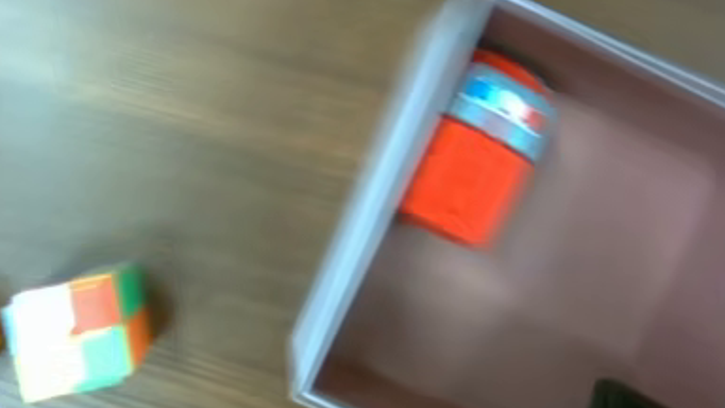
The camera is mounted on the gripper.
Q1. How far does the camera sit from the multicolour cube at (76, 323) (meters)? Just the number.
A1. 0.296

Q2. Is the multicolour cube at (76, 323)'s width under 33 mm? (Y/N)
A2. N

